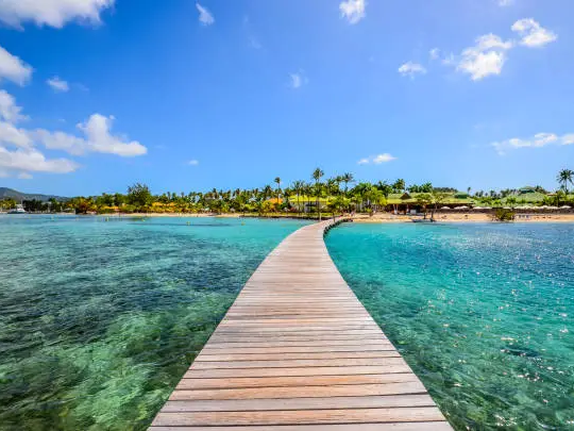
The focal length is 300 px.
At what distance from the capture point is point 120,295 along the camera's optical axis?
11.4 m

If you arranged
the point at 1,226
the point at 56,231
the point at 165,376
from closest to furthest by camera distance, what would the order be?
the point at 165,376 < the point at 56,231 < the point at 1,226

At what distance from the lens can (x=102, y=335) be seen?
25.6 ft

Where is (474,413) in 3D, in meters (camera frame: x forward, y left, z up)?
(4.81, -3.02, -3.19)

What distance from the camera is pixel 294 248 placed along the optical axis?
16.6 metres

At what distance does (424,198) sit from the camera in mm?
69270

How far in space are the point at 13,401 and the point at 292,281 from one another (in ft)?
21.5

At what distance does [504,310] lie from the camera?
31.7 ft

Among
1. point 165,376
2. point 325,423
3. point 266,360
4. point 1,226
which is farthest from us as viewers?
point 1,226

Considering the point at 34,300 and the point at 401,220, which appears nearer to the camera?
the point at 34,300

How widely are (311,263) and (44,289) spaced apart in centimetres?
1080

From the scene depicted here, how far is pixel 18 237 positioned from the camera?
3463 centimetres

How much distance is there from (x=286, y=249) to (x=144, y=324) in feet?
28.7

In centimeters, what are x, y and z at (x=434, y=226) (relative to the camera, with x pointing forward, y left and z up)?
(5255, -2588, -197)

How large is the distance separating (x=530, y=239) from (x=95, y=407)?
124ft

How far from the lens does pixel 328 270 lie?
10994 mm

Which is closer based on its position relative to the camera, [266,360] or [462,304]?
[266,360]

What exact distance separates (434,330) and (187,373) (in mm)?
6686

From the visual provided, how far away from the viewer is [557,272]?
50.6 ft

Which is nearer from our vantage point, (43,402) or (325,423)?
(325,423)

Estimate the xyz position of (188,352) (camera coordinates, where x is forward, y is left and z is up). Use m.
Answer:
(6.83, 2.22, -3.11)

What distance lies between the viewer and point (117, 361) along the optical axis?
6.54 m

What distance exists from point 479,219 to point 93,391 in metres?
79.2
